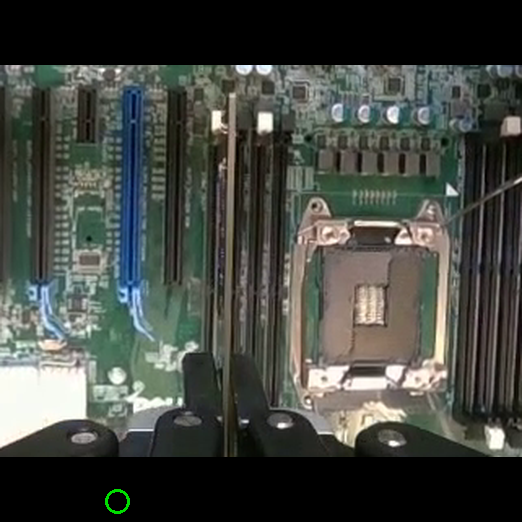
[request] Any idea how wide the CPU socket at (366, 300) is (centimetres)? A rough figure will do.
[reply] 8 cm
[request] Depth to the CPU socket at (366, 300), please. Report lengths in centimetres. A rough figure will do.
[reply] 31 cm
